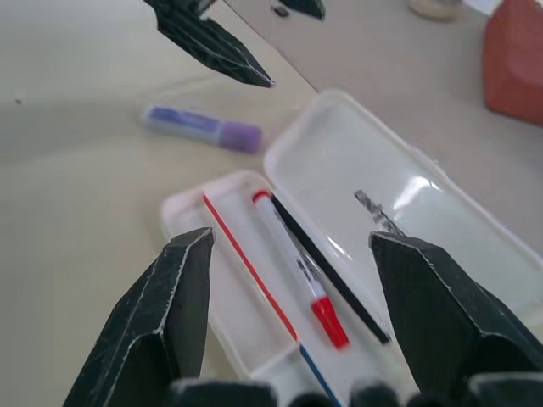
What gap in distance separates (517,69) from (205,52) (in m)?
0.338

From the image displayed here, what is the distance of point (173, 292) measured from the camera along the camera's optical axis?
0.218 ft

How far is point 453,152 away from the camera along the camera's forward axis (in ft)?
1.096

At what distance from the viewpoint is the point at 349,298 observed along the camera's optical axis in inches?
8.61

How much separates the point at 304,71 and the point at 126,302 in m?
0.382

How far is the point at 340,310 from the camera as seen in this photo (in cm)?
21.8

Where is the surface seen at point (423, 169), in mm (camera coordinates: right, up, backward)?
(98, 23, -212)

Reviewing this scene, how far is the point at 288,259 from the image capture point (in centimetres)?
23.2

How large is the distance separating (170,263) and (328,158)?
0.192 metres

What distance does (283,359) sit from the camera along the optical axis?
0.199m

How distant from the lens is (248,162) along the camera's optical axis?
30.0cm

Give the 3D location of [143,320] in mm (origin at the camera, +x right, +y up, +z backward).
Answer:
(-23, -21, -62)

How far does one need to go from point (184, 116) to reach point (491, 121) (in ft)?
1.088

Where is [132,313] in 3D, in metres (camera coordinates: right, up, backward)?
(-0.026, -0.020, -0.063)

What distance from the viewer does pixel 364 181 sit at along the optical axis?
0.761 ft

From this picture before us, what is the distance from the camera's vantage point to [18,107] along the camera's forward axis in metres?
0.309

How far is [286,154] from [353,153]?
5.4 cm

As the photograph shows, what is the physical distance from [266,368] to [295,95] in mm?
277

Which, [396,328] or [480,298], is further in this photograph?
[396,328]

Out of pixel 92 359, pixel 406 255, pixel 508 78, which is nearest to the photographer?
pixel 92 359

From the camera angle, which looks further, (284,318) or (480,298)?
(284,318)

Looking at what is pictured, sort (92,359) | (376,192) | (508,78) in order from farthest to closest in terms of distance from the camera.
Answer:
1. (508,78)
2. (376,192)
3. (92,359)

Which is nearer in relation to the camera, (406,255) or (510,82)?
(406,255)
